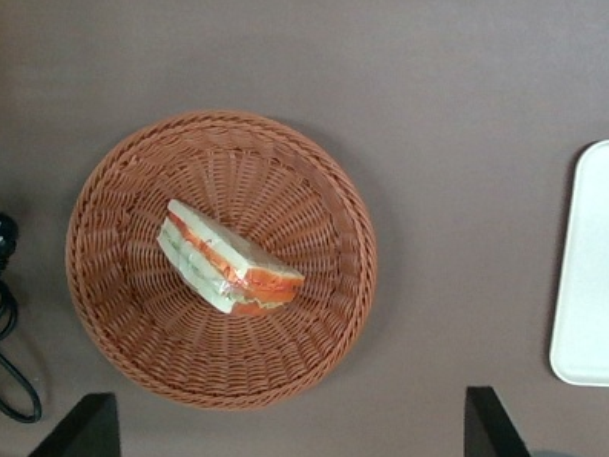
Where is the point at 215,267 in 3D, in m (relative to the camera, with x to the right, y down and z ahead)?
(-0.075, 0.033, 0.525)

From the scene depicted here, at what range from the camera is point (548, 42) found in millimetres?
554

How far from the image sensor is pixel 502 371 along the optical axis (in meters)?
0.637

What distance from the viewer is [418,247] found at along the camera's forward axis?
0.614m

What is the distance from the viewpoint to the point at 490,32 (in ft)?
1.831

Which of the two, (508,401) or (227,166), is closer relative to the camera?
(227,166)

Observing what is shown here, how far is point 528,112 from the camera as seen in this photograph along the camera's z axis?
22.50 inches

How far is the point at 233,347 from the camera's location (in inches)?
25.19

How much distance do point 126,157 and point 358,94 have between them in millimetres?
227

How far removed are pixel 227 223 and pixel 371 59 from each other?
217 millimetres

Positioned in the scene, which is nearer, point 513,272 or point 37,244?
point 513,272

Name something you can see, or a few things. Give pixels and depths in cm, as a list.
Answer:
- basket (128,333): 62.0 cm
- sandwich (229,263): 51.6 cm

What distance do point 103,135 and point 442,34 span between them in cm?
35.3

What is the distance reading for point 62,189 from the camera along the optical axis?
636 mm

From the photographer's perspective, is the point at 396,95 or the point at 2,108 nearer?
the point at 396,95

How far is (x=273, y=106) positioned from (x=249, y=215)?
0.112m

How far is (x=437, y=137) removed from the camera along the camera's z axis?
0.586 m

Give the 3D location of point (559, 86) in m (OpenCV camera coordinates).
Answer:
(0.253, -0.141, 0.563)
